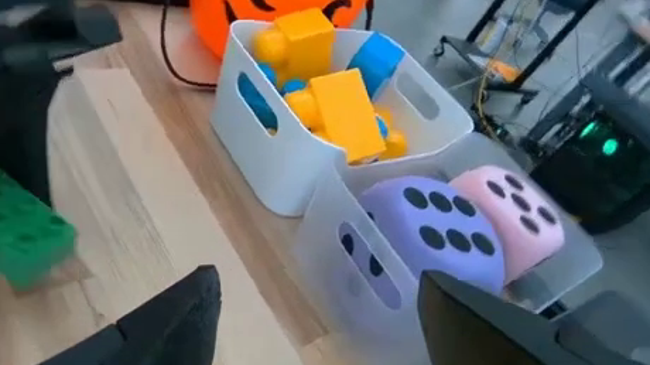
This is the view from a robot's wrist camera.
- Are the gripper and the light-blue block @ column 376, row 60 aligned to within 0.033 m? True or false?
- false
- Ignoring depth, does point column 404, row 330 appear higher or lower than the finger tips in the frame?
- lower
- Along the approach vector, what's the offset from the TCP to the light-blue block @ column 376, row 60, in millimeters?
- approximately 303 mm
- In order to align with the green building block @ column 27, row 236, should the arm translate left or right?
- left
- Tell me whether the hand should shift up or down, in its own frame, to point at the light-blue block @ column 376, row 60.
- up
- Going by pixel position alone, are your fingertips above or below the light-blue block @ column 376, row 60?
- below
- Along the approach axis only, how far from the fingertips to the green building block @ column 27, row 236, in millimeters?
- approximately 88 mm
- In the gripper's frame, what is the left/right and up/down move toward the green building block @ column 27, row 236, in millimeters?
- 121 mm to the left / 27 mm down
